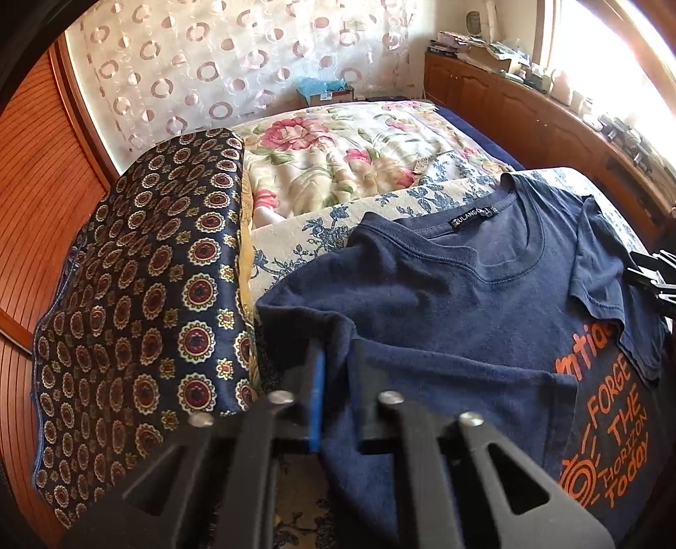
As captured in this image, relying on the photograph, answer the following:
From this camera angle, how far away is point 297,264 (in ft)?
0.60

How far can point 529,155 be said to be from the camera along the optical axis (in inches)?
40.25

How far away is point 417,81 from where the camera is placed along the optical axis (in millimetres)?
1512

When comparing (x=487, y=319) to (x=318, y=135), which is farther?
(x=318, y=135)

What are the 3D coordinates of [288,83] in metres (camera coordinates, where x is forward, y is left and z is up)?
(1.350, 0.310, 1.313)

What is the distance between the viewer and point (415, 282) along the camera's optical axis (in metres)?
0.16

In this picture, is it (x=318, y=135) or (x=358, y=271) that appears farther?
(x=318, y=135)

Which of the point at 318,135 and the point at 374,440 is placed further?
the point at 318,135

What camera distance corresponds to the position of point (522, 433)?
3.87 inches

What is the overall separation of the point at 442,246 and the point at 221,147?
0.558ft

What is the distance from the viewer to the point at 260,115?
147.4 centimetres

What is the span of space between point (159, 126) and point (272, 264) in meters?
1.85

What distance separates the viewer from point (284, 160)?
74.7 cm

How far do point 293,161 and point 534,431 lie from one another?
2.711 feet

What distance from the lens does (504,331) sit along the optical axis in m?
0.14

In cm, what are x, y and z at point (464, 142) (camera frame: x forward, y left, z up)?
(82.1, -50.2, 53.9)

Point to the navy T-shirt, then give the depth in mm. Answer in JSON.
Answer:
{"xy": [456, 304], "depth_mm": 145}

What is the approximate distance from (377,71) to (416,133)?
3.538 ft
